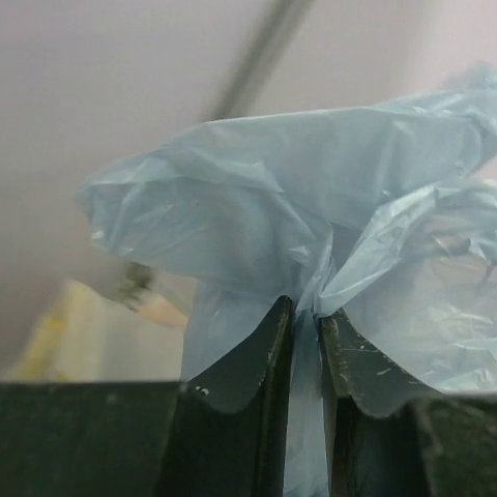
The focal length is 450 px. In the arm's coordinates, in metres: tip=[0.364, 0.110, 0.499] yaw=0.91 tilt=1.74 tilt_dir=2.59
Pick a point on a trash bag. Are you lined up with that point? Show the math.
Trash bag: at (322, 207)
Spot straight below the gripper: (306, 306)
Error right in the image ≈ -0.014 m, ignoring height (the point only appears right of the landing spot because of the viewpoint)
Error up in the image ≈ 0.008 m
Image right, in the arm's axes = (cos(yaw), sin(yaw)) = (cos(0.91), sin(0.91)) = (0.614, 0.790)
Image up, in the arm's axes = (-sin(yaw), cos(yaw)) = (-0.790, 0.614)
Move = error right × image right + error up × image up = -0.014 × (0.614, 0.790) + 0.008 × (-0.790, 0.614) = (-0.015, -0.006) m
Goal = tip + move = (0.364, 0.110) + (-0.015, -0.006) = (0.349, 0.104) m
Distance to move = √((-0.015)² + (-0.006)²) = 0.016 m
Lined up (within 0.02 m)? 0.016 < 0.02, so yes
